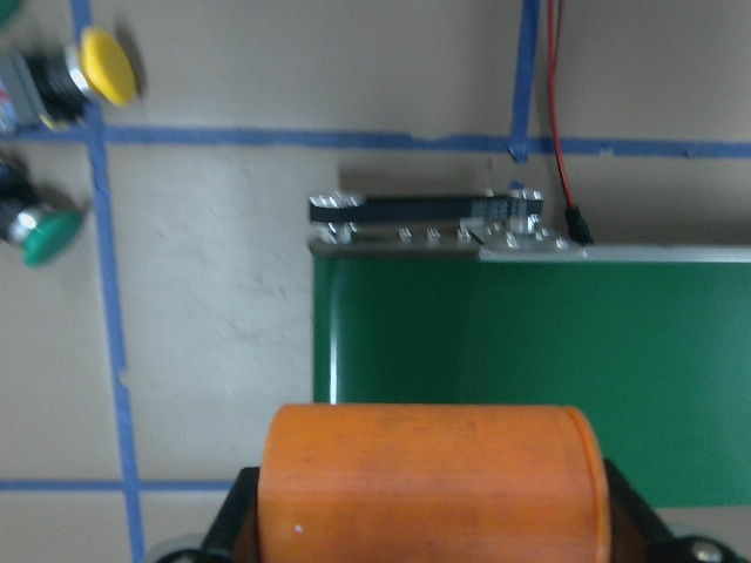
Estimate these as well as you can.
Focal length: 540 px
Question: how wide the yellow button is?
A) 38 millimetres
B) 22 millimetres
Answer: B) 22 millimetres

Question: Can you estimate how far the orange cylinder near (437, 483) is from the yellow button near (106, 65)?
A) 255 millimetres
B) 137 millimetres
C) 891 millimetres
D) 477 millimetres
Answer: A) 255 millimetres

Question: What's the depth to the yellow button?
A) 265 millimetres
B) 128 millimetres
Answer: A) 265 millimetres

Question: Estimate the distance from the camera to the orange cylinder.
A) 63 millimetres
B) 120 millimetres
C) 33 millimetres
D) 230 millimetres
Answer: B) 120 millimetres

